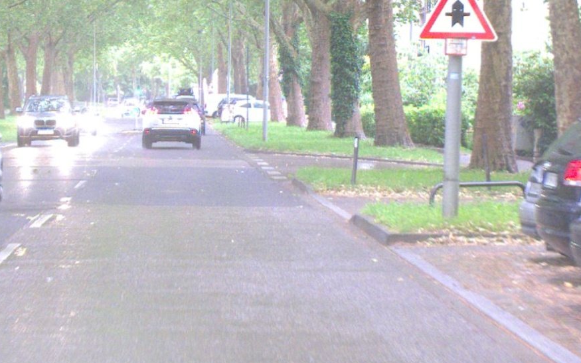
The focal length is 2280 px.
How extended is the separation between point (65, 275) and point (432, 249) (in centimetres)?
483

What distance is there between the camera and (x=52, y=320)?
15079 mm

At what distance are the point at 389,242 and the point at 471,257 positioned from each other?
3132 millimetres

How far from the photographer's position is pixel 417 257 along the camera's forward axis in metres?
21.6

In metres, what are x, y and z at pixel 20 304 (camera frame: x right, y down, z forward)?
(-1.92, 0.87, 16.22)

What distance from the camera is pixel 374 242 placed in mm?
24110

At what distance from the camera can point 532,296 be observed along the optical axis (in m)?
17.1

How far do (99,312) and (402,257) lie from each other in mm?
6337

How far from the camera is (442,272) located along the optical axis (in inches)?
782

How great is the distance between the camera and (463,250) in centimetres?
2233

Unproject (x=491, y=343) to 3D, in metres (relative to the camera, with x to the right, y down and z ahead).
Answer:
(1.26, 1.01, 14.35)

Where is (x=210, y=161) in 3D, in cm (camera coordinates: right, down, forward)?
(-85, -21, 2427)

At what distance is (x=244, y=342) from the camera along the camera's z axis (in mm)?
14039

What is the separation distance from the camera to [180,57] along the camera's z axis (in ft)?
79.5

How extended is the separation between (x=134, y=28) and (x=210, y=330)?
964 centimetres

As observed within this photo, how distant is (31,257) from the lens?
813 inches
